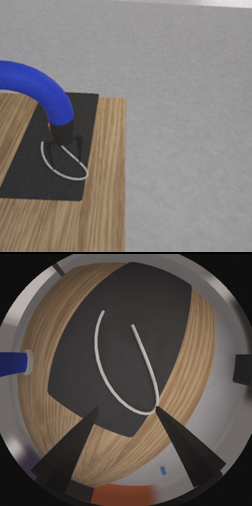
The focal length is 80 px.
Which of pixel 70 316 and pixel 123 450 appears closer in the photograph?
pixel 70 316

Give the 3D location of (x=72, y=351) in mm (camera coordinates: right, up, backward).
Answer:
(-114, 62, -148)

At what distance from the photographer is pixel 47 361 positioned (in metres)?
0.151

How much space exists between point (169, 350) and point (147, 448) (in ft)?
0.863

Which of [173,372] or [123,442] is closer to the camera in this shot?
[173,372]

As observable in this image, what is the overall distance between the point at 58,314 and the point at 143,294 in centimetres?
22.9

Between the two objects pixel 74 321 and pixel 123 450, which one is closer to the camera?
pixel 74 321

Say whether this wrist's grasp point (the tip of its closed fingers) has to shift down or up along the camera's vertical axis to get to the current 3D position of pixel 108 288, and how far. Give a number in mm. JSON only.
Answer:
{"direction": "up", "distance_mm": 275}

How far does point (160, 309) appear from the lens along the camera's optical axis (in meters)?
0.131

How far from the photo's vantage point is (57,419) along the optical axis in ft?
0.577

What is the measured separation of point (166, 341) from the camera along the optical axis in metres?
0.144

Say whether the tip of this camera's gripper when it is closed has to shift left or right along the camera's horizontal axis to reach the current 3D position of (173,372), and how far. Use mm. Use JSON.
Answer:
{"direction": "right", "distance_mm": 95}

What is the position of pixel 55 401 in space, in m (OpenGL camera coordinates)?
(-0.187, -0.056, -0.167)

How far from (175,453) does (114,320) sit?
230.1 centimetres

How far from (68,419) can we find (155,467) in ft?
8.353

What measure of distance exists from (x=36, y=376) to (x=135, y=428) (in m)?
0.323

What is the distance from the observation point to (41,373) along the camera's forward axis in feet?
0.512

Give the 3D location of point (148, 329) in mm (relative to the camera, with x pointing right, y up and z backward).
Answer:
(43, 97, -141)

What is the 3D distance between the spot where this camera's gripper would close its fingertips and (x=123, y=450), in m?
0.177

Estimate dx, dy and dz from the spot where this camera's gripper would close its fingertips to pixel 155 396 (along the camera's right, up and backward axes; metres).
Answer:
(0.056, 0.011, -0.045)

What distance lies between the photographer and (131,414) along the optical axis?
166mm

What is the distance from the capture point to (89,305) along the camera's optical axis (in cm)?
13.1

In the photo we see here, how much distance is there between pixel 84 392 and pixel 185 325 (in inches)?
10.79

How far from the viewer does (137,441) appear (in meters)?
0.179

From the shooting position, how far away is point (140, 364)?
0.151 meters
